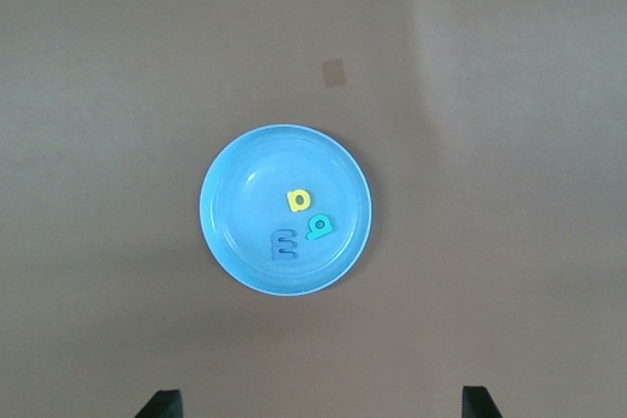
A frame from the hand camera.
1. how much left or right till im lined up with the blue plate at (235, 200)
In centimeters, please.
13.1cm to the left
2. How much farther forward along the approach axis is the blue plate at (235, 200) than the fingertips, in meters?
0.399m
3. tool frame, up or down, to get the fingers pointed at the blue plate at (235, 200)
up
